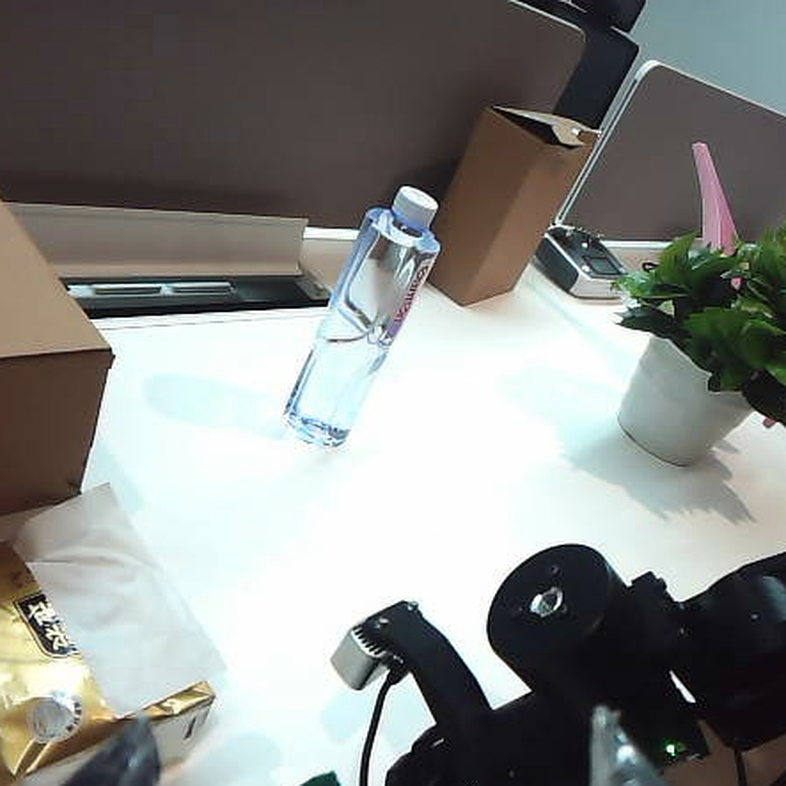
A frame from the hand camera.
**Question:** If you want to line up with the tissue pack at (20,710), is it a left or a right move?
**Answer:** left

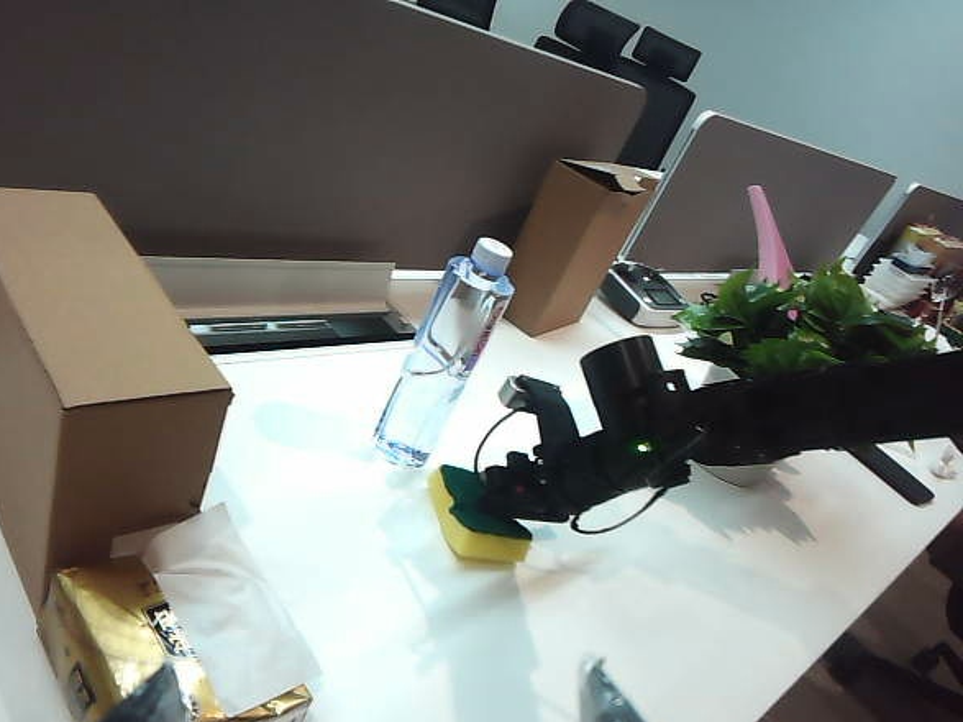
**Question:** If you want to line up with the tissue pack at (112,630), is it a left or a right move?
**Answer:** left

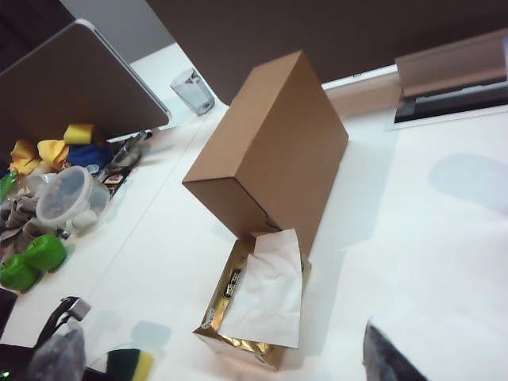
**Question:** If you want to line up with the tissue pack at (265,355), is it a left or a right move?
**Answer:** right

